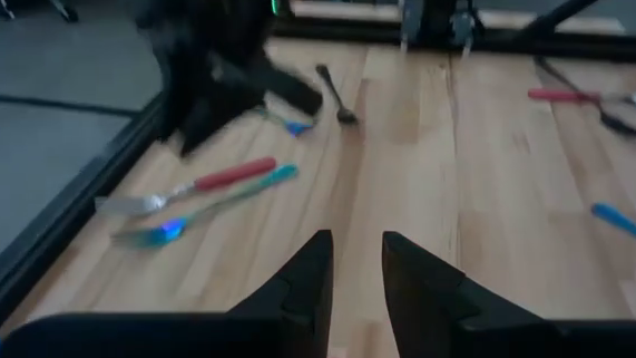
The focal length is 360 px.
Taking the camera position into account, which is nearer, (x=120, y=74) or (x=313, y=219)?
(x=313, y=219)

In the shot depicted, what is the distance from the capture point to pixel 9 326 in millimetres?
311

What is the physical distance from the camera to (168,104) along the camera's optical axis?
28.5cm

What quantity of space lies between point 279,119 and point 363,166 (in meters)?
0.148

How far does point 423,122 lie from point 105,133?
1.908 meters

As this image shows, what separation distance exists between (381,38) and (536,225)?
43.6cm

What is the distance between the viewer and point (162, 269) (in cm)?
34.5

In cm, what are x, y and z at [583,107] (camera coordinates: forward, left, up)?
(49.9, -38.0, 10.3)

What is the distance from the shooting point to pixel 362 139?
0.469 metres

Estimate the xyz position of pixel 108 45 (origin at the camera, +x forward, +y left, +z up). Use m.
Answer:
(2.684, 1.515, 0.968)

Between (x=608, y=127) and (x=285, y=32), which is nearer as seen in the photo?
(x=608, y=127)

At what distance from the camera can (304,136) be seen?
478mm

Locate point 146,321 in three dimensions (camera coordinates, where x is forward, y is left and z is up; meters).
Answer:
(0.035, 0.017, -0.014)

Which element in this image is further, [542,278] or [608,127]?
[608,127]

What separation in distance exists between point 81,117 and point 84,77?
482 mm

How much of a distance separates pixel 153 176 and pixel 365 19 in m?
0.499

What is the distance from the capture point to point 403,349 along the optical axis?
0.281ft

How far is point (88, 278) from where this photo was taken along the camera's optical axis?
34.2 cm

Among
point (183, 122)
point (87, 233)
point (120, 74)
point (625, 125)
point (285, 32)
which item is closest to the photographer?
point (183, 122)

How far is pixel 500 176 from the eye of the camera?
411 mm

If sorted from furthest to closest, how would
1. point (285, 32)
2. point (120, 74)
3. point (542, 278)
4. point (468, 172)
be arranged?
point (120, 74), point (285, 32), point (468, 172), point (542, 278)

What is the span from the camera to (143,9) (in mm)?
272

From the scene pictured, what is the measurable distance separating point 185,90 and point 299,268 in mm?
243
